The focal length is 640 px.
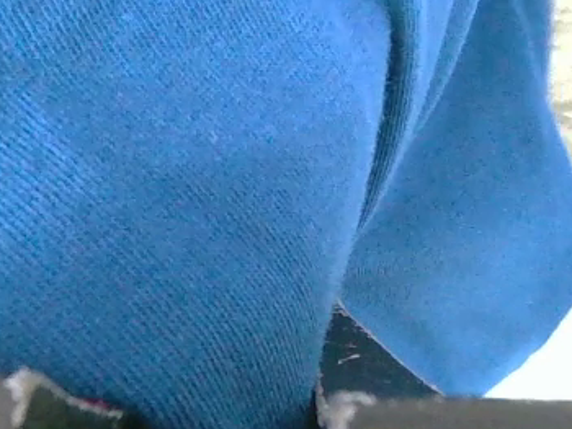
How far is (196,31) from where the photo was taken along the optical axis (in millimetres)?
82

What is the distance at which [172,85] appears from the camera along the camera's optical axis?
0.264ft

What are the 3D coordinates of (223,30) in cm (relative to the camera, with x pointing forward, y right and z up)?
(8.3, -0.8, 2.4)

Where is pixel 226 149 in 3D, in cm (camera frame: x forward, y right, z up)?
(8.1, -0.7, 0.8)

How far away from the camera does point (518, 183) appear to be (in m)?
0.194

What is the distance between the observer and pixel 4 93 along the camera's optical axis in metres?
0.074

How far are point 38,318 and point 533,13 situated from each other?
0.584ft

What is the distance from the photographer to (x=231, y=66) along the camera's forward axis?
83mm

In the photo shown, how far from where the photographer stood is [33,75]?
75 millimetres

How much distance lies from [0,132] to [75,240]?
15 millimetres

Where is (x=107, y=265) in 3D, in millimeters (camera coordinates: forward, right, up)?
(72, -20, -6)

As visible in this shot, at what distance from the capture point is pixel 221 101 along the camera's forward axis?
0.082 meters

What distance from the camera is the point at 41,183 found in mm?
72

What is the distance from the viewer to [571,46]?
0.698ft

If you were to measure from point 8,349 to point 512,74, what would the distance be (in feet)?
0.547
